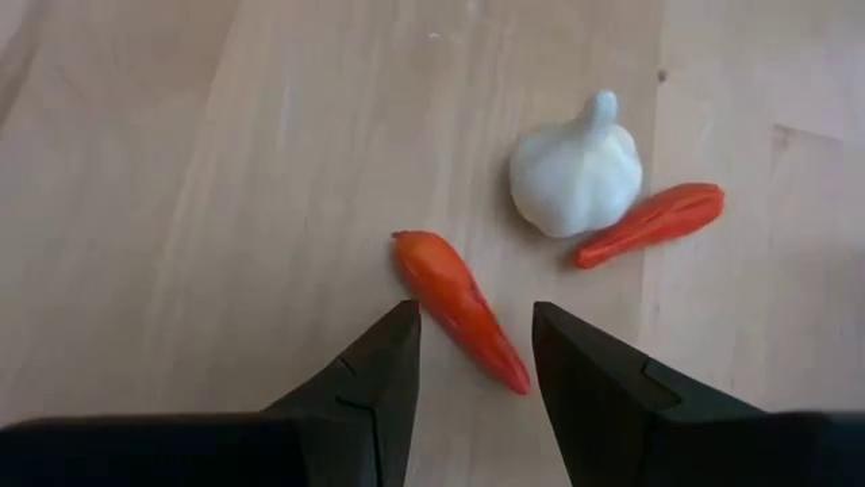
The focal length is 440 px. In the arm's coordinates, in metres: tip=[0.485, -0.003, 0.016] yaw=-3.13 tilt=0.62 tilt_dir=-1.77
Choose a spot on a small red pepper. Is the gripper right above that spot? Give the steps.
Small red pepper: at (460, 310)
Spot straight below the gripper: (469, 322)
Gap right in the image ≈ -0.002 m
Gap up in the image ≈ 0.003 m
Image right, in the arm's axes = (cos(yaw), sin(yaw)) = (cos(-3.13), sin(-3.13)) = (-1.000, -0.012)
Image up, in the arm's axes = (-sin(yaw), cos(yaw)) = (0.012, -1.000)
Move = gap right · image right + gap up · image up = -0.002 · (-1.000, -0.012) + 0.003 · (0.012, -1.000) = (0.002, -0.003) m
Goal = tip + move = (0.485, -0.003) + (0.002, -0.003) = (0.487, -0.006) m
Distance to move = √(0.002² + (-0.003)²) = 0.004 m
Lined up (within 0.02 m)? 0.004 < 0.02, so yes
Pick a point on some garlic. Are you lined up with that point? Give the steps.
Garlic: at (577, 177)
Spot straight below the gripper: (469, 322)
Gap right in the image ≈ 0.024 m
Gap up in the image ≈ 0.036 m
Image right, in the arm's axes = (cos(yaw), sin(yaw)) = (cos(-3.13), sin(-3.13)) = (-1.000, -0.012)
Image up, in the arm's axes = (-sin(yaw), cos(yaw)) = (0.012, -1.000)
Move = gap right · image right + gap up · image up = 0.024 · (-1.000, -0.012) + 0.036 · (0.012, -1.000) = (-0.024, -0.036) m
Goal = tip + move = (0.485, -0.003) + (-0.024, -0.036) = (0.461, -0.039) m
Distance to move = √((-0.024)² + (-0.036)²) = 0.043 m
Lined up (within 0.02 m)? 0.043 ≥ 0.02, so no
